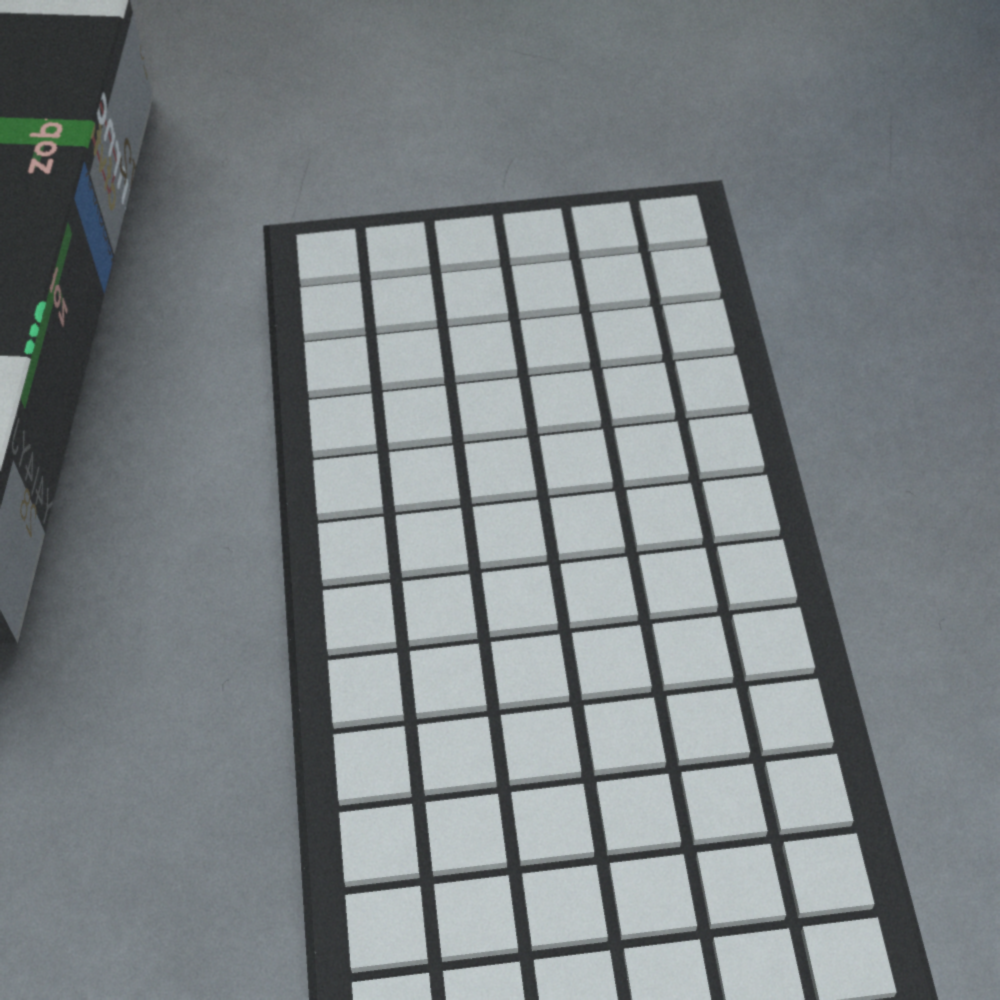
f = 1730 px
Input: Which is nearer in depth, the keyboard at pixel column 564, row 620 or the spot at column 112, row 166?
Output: The keyboard at pixel column 564, row 620.
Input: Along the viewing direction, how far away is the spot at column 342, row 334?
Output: 45.6 cm.
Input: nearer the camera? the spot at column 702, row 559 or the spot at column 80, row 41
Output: The spot at column 702, row 559.
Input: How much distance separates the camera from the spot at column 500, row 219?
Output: 47.9 cm.
